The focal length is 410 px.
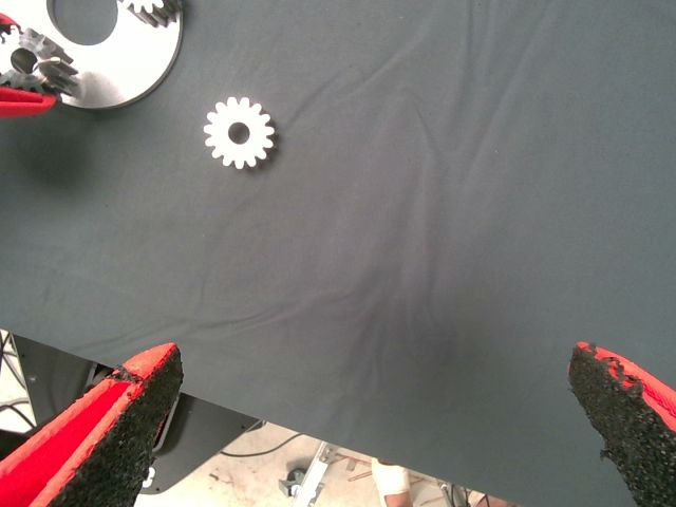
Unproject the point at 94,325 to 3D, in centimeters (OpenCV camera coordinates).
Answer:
(-21.9, 6.8, 35.2)

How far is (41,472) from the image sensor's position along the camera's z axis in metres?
0.06

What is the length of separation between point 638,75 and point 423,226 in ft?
0.74

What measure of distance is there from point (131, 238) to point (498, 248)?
320mm

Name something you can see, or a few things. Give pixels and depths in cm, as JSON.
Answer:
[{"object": "floor", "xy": [355, 489], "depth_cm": 149.6}]

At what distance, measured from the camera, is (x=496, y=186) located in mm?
357

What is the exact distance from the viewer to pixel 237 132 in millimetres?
317

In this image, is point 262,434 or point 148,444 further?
point 262,434

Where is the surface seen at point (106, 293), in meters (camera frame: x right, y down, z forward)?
(-0.205, 0.038, 0.347)

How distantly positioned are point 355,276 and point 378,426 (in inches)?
5.99

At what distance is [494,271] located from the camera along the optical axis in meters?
0.37

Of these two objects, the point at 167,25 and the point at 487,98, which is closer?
the point at 167,25

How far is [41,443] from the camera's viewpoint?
0.211ft

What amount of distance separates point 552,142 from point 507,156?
42 mm

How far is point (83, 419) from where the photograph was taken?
7.0cm

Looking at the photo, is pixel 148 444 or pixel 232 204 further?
pixel 232 204

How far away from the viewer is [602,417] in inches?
3.40

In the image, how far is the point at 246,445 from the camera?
1.43 m
